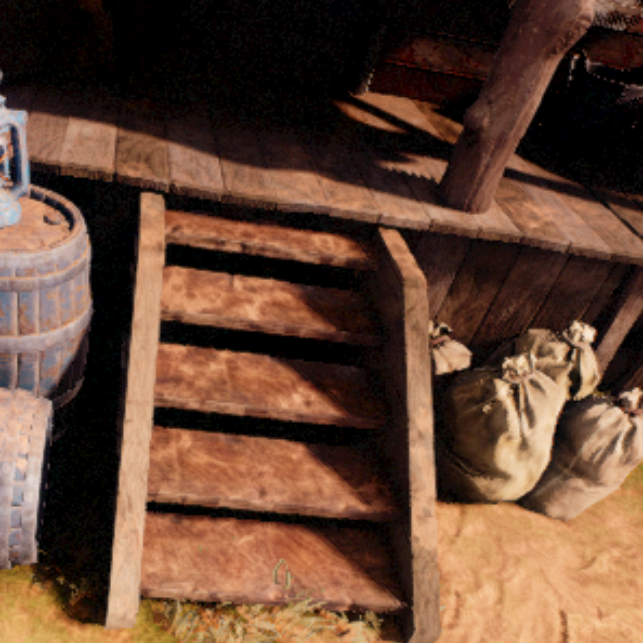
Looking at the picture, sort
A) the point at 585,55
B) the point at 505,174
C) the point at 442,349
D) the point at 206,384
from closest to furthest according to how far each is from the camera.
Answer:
1. the point at 206,384
2. the point at 442,349
3. the point at 505,174
4. the point at 585,55

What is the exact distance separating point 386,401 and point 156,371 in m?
1.01

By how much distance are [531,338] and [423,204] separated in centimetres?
88

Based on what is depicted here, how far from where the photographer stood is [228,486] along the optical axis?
2.65m

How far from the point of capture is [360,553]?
9.14 ft

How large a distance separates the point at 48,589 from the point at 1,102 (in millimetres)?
1706

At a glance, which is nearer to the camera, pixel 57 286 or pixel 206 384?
pixel 57 286

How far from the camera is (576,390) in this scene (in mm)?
3851

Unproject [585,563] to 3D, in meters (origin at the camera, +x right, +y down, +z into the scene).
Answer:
(1.21, 1.16, 3.43)

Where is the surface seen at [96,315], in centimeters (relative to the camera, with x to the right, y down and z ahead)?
(-120, -3, 357)

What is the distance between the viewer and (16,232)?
2491 millimetres

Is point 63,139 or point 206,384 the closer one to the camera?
point 206,384

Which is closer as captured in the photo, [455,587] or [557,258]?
[455,587]

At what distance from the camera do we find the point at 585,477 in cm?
356

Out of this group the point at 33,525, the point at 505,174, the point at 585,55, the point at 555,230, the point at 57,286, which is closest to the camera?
the point at 33,525

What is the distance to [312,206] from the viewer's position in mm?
3414

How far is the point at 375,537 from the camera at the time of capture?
288 centimetres

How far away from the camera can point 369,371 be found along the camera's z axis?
3332 mm

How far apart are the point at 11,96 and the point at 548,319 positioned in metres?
3.11

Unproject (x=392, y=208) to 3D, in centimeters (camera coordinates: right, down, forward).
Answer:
(30, -51, 360)

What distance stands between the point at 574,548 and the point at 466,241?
1591mm

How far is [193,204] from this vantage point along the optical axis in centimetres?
367

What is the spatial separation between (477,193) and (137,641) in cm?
265
